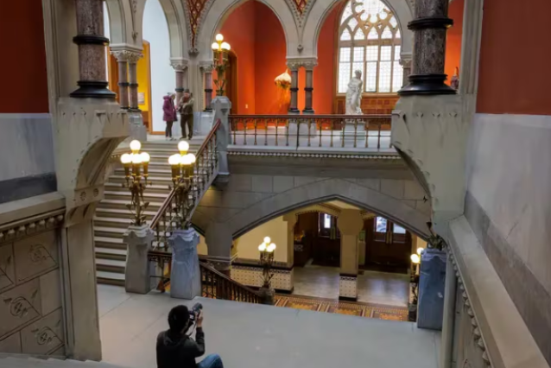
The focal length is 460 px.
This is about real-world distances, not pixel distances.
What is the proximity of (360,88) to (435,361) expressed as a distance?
9.35 m

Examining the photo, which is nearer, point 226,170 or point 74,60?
point 74,60

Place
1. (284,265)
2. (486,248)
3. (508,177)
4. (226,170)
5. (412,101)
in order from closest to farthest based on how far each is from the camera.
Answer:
(508,177) < (486,248) < (412,101) < (226,170) < (284,265)

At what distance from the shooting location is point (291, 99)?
14067 mm

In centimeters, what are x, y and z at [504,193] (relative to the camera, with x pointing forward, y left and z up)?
(173, -88, -4)

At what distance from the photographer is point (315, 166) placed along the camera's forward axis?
421 inches

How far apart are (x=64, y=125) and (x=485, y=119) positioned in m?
3.24

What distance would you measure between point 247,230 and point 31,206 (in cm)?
794

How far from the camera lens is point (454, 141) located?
8.91 feet

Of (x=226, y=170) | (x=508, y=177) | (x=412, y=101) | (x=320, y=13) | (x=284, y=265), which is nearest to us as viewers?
(x=508, y=177)

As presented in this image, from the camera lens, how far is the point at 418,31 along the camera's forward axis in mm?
2920

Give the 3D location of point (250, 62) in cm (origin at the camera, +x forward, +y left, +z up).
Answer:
(1903, 102, 503)

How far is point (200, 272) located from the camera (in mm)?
7545

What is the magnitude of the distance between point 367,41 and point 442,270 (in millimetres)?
13665

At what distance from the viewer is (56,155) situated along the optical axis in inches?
154

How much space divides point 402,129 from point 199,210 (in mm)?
9256

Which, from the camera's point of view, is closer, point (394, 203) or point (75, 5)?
point (75, 5)

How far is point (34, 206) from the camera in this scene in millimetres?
3578

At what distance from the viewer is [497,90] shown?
2.06 meters

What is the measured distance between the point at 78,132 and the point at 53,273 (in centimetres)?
126

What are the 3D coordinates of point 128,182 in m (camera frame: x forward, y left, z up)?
(7.03, 2.24, 0.02)

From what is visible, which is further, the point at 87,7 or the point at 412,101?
the point at 87,7

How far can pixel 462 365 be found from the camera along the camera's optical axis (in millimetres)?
2485
